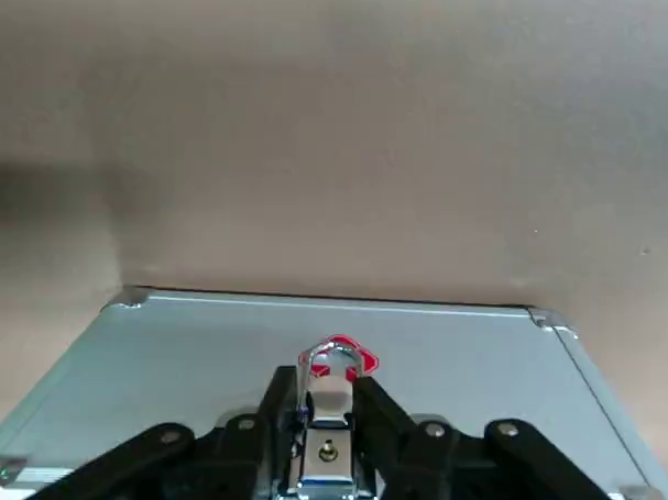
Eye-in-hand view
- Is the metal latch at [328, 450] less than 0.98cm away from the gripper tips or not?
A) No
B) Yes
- A
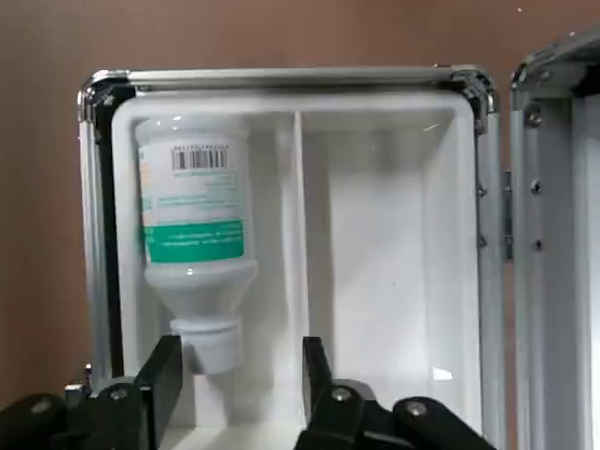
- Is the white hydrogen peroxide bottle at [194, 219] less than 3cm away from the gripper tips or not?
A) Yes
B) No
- B
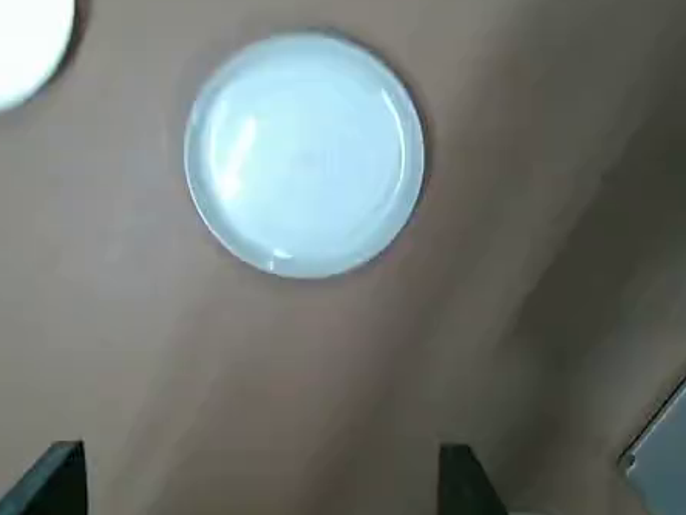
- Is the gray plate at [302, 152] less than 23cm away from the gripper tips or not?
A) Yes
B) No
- B
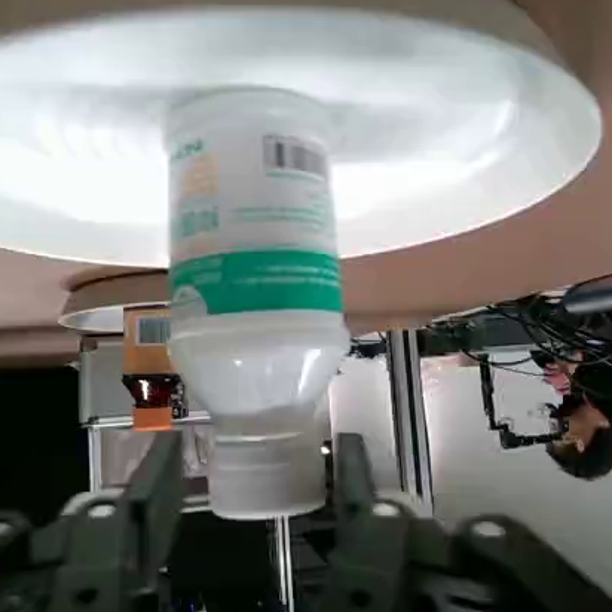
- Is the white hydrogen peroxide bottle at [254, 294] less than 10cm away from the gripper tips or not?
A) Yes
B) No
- A
